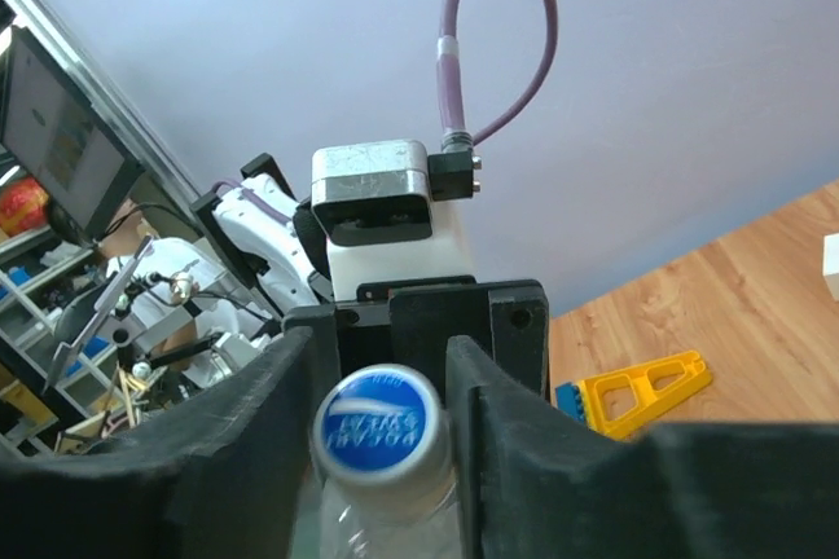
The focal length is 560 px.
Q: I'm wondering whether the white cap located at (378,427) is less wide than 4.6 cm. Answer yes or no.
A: Yes
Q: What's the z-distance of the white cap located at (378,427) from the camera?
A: ~0.121 m
